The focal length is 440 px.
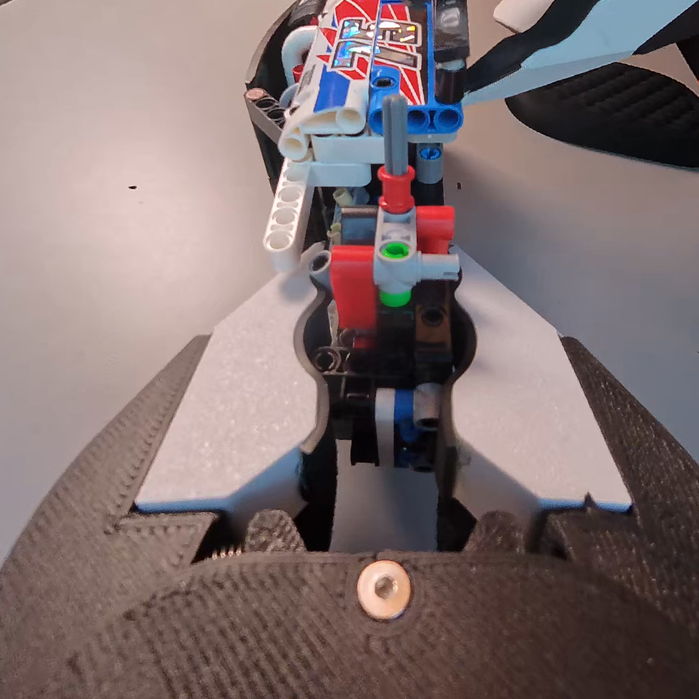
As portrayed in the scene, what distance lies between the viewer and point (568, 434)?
0.238ft

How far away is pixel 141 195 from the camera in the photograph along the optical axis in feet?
0.746

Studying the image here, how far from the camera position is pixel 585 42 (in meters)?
0.113

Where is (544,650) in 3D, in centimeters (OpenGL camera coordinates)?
(2.1, -3.1, -4.9)

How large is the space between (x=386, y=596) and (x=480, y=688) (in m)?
0.014

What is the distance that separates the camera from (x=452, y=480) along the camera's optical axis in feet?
0.253

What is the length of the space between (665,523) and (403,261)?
58 mm

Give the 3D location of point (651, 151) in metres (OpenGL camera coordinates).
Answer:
(0.233, 0.153, -0.299)

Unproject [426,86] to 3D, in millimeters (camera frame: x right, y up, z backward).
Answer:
(19, 65, -98)

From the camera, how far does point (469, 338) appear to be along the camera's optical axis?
95 mm

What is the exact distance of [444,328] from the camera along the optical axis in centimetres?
9.7

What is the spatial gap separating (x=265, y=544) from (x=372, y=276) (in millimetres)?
51

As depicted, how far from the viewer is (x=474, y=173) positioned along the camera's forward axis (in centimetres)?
27.1

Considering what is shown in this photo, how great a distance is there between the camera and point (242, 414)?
3.16 inches

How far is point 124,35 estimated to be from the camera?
11.87 inches
